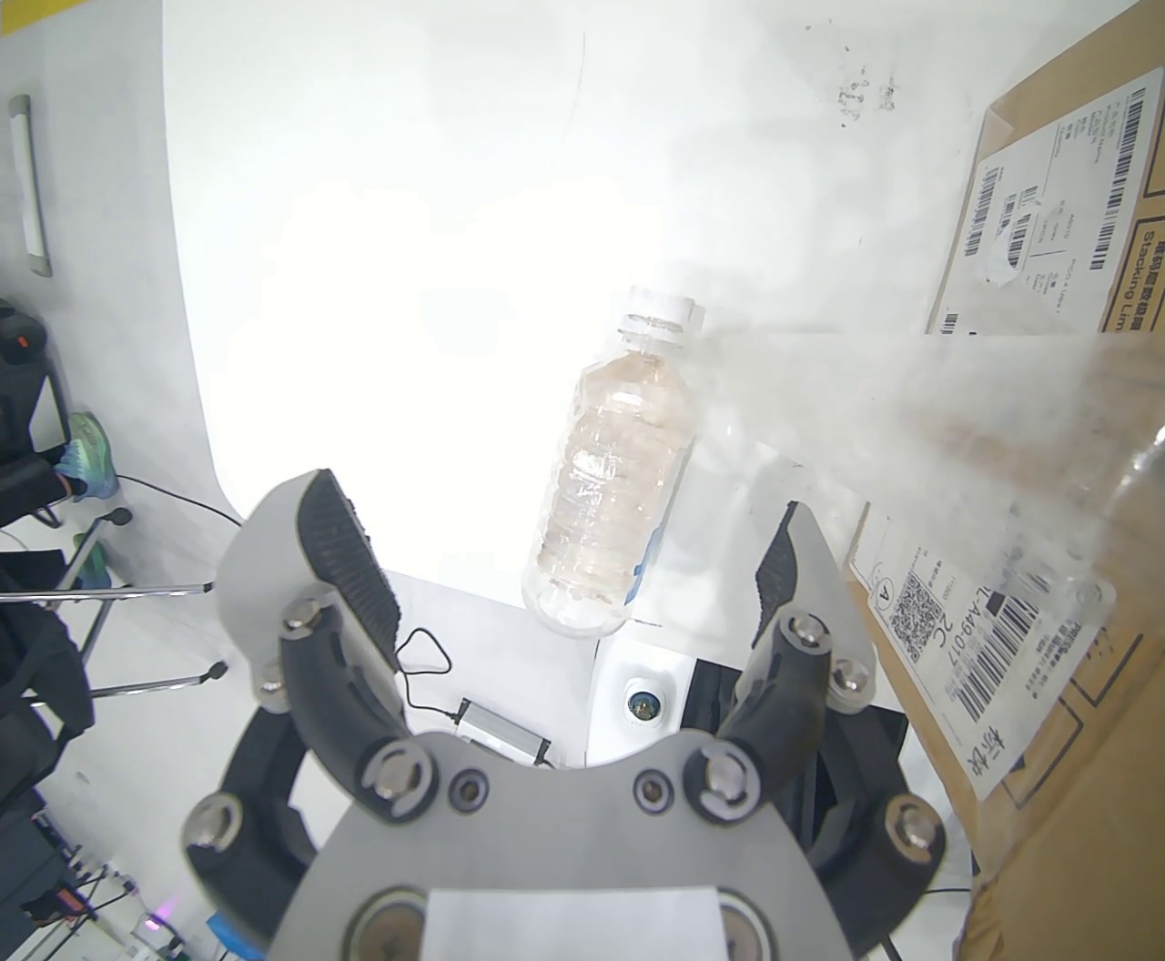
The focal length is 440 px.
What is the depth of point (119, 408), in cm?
122.4
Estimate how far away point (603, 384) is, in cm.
19.9
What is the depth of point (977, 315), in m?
0.159
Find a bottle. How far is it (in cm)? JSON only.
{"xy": [633, 415], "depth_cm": 19.6}
